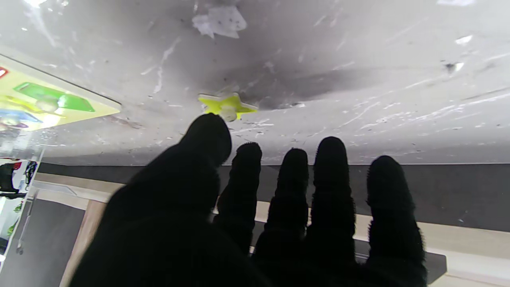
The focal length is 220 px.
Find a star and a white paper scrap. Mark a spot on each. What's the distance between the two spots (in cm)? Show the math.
Star: pixel (227, 107), depth ≈ 17.1 cm
White paper scrap: pixel (220, 21), depth ≈ 8.9 cm
Offset across the image ≈ 2.5 cm
Depth offset = 17.1 - 8.9 = 8.2 cm
Distance = √(offset across the image² + depth offset²) = √(2.5² + 8.2²) = 8.6 cm
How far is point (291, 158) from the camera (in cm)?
13.4
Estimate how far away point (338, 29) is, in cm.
8.9
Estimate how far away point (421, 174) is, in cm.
31.9
